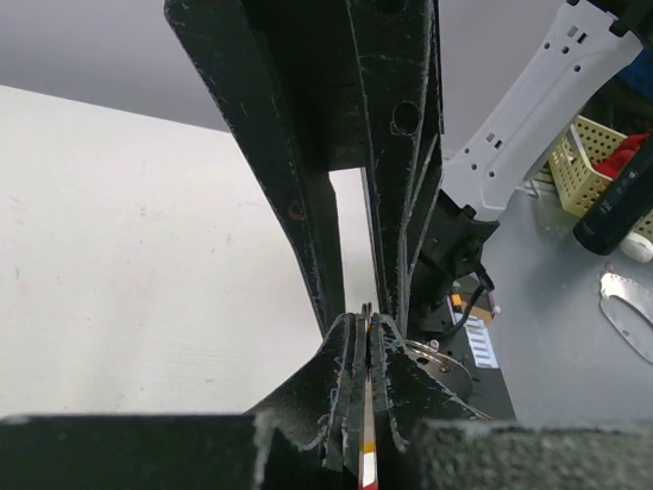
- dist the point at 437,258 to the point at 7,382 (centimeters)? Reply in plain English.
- In the real scene, the point at 437,258 and the point at 7,382 are separated by 39.3 centimeters, point to point.
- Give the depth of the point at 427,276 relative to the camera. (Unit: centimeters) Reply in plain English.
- From the viewpoint of this photo, the point at 427,276 is 55.7 centimeters away.
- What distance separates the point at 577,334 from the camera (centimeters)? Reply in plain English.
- The estimated depth of the point at 577,334 from the camera is 62.5 centimeters.
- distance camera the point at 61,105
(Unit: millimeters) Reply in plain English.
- The camera sees the point at 61,105 at a depth of 670 millimeters.
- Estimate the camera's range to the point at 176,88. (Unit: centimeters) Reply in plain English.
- The camera is separated from the point at 176,88 by 72.5 centimeters.
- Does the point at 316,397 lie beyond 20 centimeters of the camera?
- No
